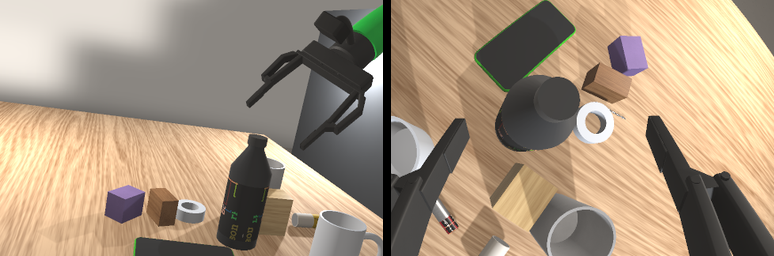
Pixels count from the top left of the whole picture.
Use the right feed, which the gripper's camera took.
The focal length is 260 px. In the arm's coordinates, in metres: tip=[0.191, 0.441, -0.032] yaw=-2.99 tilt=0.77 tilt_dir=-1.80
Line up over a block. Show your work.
Block: pixel (523, 196)
Where the gripper would land if it went straight down: (534, 135)
Offset right in the picture ≈ 0.002 m
Offset up in the picture ≈ -0.059 m
Picture right, in the arm's axes = (cos(yaw), sin(yaw)) = (cos(-2.99), sin(-2.99)) = (-0.989, -0.151)
Picture up, in the arm's axes = (-sin(yaw), cos(yaw)) = (0.151, -0.989)
Move = offset right × picture right + offset up × picture up = 0.002 × (-0.989, -0.151) + (-0.059) × (0.151, -0.989) = (-0.011, 0.058) m
Goal = tip + move = (0.191, 0.441) + (-0.011, 0.058) = (0.180, 0.499) m
Length of the move = √((-0.011)² + 0.058²) = 0.059 m
Lined up already (within 0.02 m)? 0.059 ≥ 0.02, so no
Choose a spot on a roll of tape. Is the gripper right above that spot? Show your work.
Roll of tape: pixel (603, 121)
Where the gripper would land if it went straight down: (534, 135)
Offset right in the picture ≈ 0.125 m
Offset up in the picture ≈ 0.031 m
Picture right, in the arm's axes = (cos(yaw), sin(yaw)) = (cos(-2.99), sin(-2.99)) = (-0.989, -0.151)
Picture up, in the arm's axes = (-sin(yaw), cos(yaw)) = (0.151, -0.989)
Move = offset right × picture right + offset up × picture up = 0.125 × (-0.989, -0.151) + 0.031 × (0.151, -0.989) = (-0.119, -0.050) m
Goal = tip + move = (0.191, 0.441) + (-0.119, -0.050) = (0.072, 0.391) m
Length of the move = √((-0.119)² + (-0.050)²) = 0.129 m
Lined up (within 0.02 m)? 0.129 ≥ 0.02, so no
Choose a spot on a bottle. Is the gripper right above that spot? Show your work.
Bottle: pixel (525, 117)
Where the gripper would land if it went straight down: (534, 135)
Offset right in the picture ≈ -0.008 m
Offset up in the picture ≈ 0.012 m
Picture right, in the arm's axes = (cos(yaw), sin(yaw)) = (cos(-2.99), sin(-2.99)) = (-0.989, -0.151)
Picture up, in the arm's axes = (-sin(yaw), cos(yaw)) = (0.151, -0.989)
Move = offset right × picture right + offset up × picture up = -0.008 × (-0.989, -0.151) + 0.012 × (0.151, -0.989) = (0.010, -0.011) m
Goal = tip + move = (0.191, 0.441) + (0.010, -0.011) = (0.201, 0.430) m
Length of the move = √(0.010² + (-0.011)²) = 0.015 m
Lined up (within 0.02 m)? 0.015 < 0.02, so yes
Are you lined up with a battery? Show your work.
Battery: pixel (444, 218)
Where the gripper would land if it went straight down: (534, 135)
Offset right in the picture ≈ -0.086 m
Offset up in the picture ≈ -0.095 m
Picture right, in the arm's axes = (cos(yaw), sin(yaw)) = (cos(-2.99), sin(-2.99)) = (-0.989, -0.151)
Picture up, in the arm's axes = (-sin(yaw), cos(yaw)) = (0.151, -0.989)
Move = offset right × picture right + offset up × picture up = -0.086 × (-0.989, -0.151) + (-0.095) × (0.151, -0.989) = (0.071, 0.107) m
Goal = tip + move = (0.191, 0.441) + (0.071, 0.107) = (0.262, 0.548) m
Length of the move = √(0.071² + 0.107²) = 0.128 m
Lined up (within 0.02 m)? 0.128 ≥ 0.02, so no
